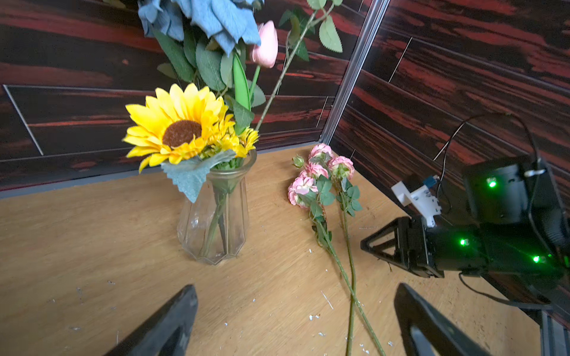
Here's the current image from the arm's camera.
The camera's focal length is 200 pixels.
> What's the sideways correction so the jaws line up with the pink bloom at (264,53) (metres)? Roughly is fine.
0.03 m to the left
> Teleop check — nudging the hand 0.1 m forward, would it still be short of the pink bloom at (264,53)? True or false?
True
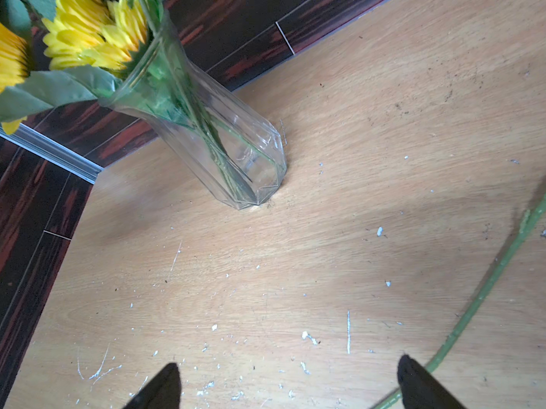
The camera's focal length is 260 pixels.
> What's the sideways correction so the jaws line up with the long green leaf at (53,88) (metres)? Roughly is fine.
0.17 m to the left
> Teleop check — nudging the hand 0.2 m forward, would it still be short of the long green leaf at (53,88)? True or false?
False
